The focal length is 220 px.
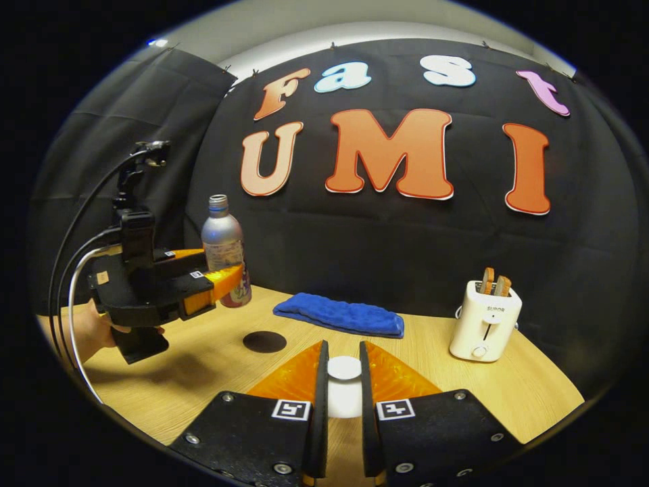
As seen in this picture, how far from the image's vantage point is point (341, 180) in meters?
0.627

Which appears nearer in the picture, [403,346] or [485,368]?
[485,368]

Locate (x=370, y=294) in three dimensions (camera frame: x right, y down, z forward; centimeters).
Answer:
(13.9, 17.9, 63.8)

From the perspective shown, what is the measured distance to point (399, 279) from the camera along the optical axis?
1.939 ft

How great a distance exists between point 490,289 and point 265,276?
2.367 ft

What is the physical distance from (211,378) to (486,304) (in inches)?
20.14

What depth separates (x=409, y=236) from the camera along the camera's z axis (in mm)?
557

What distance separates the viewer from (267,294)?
2.424 feet

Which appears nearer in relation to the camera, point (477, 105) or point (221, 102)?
point (477, 105)

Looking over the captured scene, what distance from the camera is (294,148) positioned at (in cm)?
70.5

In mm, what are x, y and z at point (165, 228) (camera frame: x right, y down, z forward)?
(-725, -83, 784)

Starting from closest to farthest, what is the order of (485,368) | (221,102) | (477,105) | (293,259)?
(485,368) < (477,105) < (293,259) < (221,102)

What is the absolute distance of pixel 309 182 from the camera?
683 mm

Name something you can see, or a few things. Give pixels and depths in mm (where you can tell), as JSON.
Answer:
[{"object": "white teacup lid", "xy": [344, 368]}, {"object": "dark round coaster", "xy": [264, 341], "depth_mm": 423}, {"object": "white toaster", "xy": [484, 324], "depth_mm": 293}, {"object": "blue cloth", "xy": [339, 314], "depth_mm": 559}]

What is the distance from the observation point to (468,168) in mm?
438

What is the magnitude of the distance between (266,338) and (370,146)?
64.2cm

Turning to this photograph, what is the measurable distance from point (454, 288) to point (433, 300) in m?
0.077

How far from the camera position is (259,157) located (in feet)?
2.559
